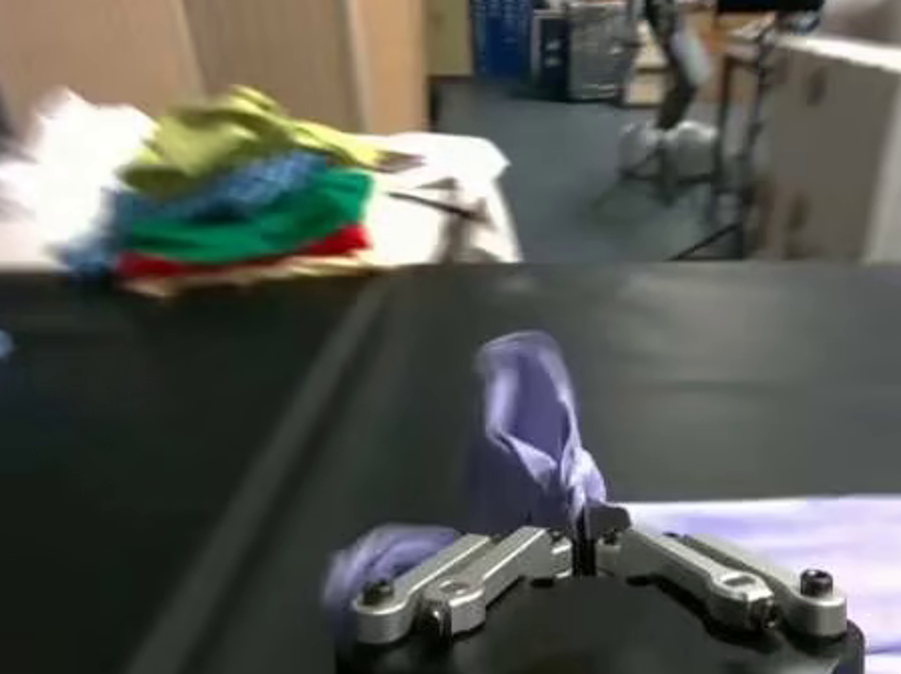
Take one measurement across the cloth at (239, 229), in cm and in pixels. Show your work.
Real size ≈ 22.9 cm
Endpoints: (148, 254), (367, 195)
Apparent size = √((367 - 148)² + (254 - 195)²) = 227 px
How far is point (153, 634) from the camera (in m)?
0.280
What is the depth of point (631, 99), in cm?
572.5
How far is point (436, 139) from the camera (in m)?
1.093
